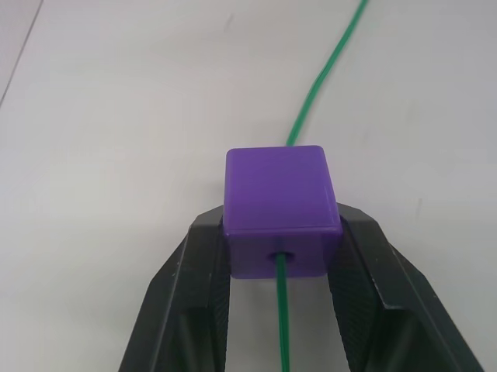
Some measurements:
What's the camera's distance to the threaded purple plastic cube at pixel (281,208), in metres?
Roughly 0.077 m
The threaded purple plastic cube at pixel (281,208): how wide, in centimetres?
Roughly 2.8 cm
